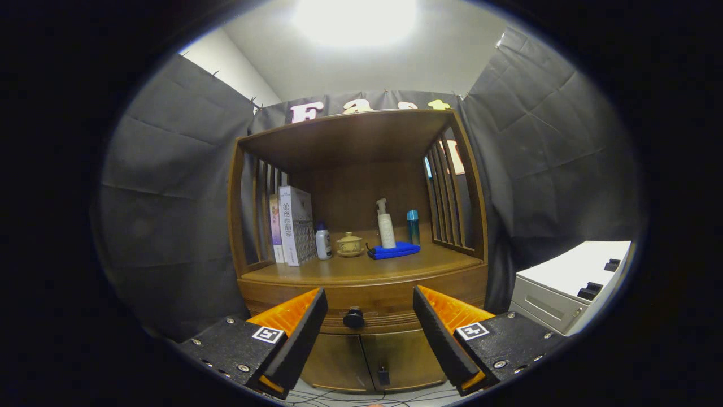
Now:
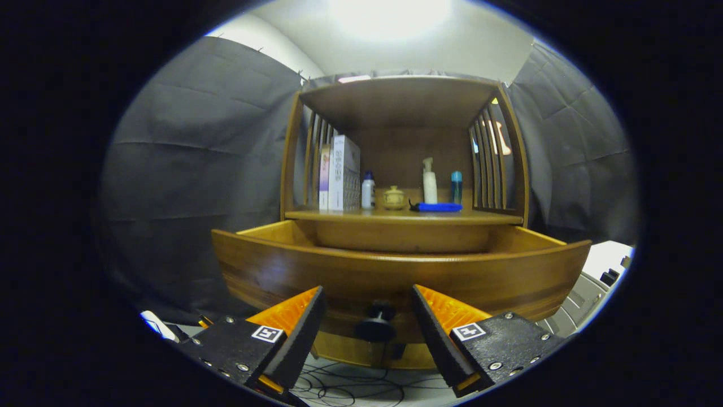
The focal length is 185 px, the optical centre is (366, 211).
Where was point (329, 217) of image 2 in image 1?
[284, 284]
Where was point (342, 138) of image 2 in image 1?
[288, 189]
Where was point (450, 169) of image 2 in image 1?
[405, 208]
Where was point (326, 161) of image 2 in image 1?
[276, 213]
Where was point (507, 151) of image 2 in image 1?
[464, 171]
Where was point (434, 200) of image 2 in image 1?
[391, 243]
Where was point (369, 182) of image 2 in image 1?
[322, 232]
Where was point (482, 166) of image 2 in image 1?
[437, 197]
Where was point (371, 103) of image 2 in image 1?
[317, 145]
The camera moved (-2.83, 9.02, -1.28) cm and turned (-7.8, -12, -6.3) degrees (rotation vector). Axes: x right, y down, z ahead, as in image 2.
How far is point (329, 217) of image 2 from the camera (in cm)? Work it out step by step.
In image 1: (284, 284)
Lens distortion: too large to triangulate
Depth by eye ≈ 37.5 cm
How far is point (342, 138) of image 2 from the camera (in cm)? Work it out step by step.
In image 1: (288, 189)
Lens distortion: too large to triangulate
Depth by eye ≈ 50.4 cm
